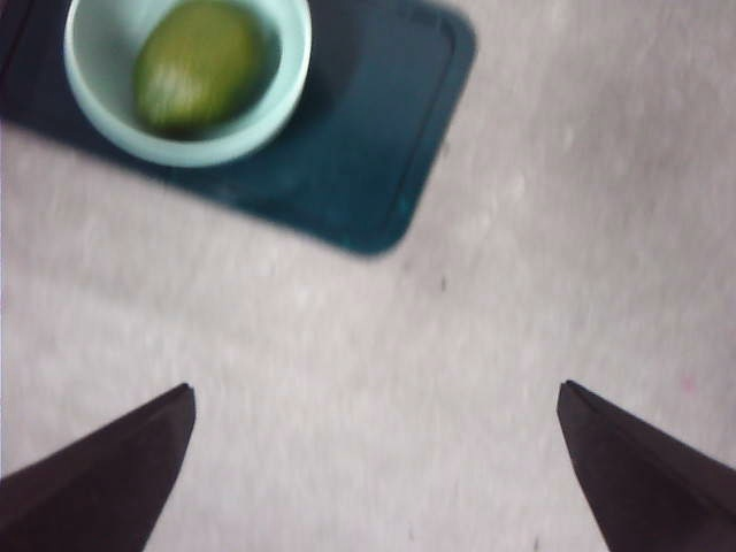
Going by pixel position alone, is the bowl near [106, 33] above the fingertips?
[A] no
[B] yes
[B] yes
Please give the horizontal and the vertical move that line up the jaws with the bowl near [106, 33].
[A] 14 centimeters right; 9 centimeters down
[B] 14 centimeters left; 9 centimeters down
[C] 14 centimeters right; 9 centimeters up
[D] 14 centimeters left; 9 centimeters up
[D] 14 centimeters left; 9 centimeters up
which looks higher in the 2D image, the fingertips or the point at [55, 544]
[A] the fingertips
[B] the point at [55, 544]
[A] the fingertips
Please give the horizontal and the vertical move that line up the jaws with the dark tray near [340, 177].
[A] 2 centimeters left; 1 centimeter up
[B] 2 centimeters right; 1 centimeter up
[A] 2 centimeters left; 1 centimeter up
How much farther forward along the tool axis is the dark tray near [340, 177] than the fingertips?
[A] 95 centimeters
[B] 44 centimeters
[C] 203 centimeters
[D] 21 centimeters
[D] 21 centimeters
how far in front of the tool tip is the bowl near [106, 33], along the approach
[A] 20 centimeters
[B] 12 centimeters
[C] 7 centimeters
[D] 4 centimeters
[A] 20 centimeters
